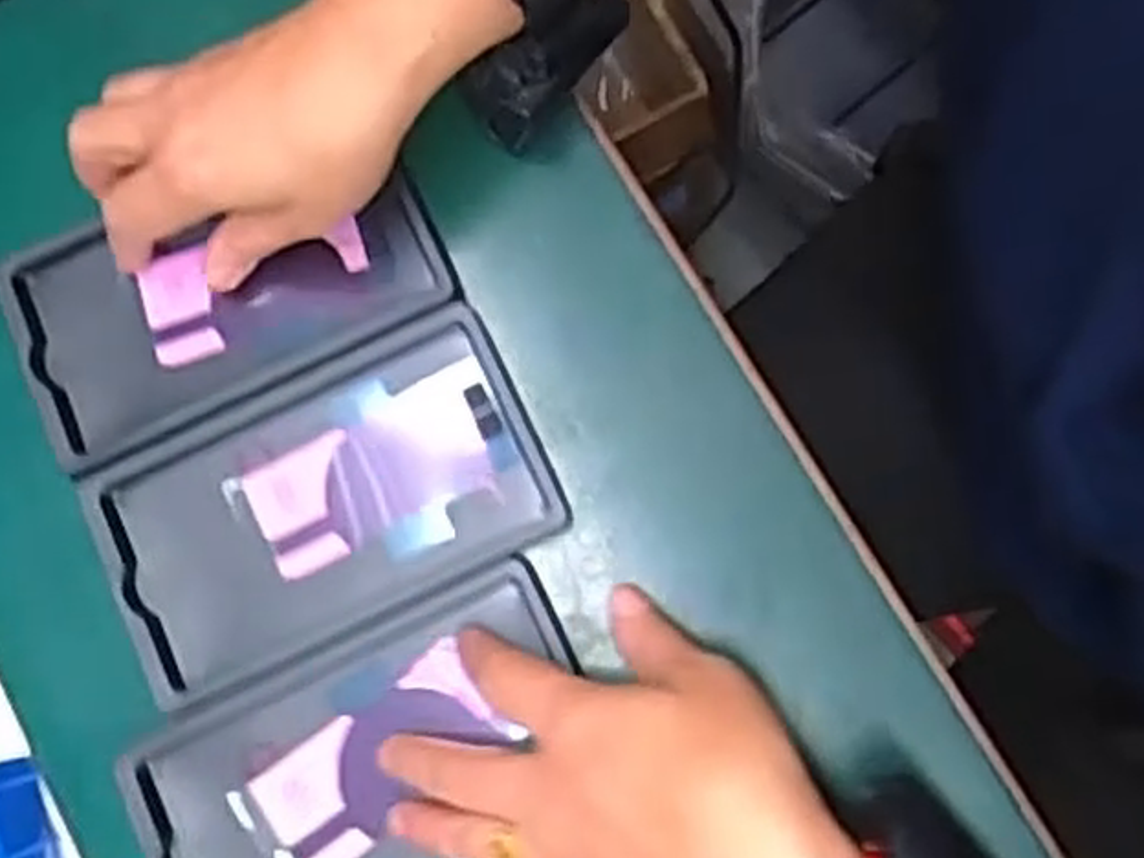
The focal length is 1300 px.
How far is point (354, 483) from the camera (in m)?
0.477
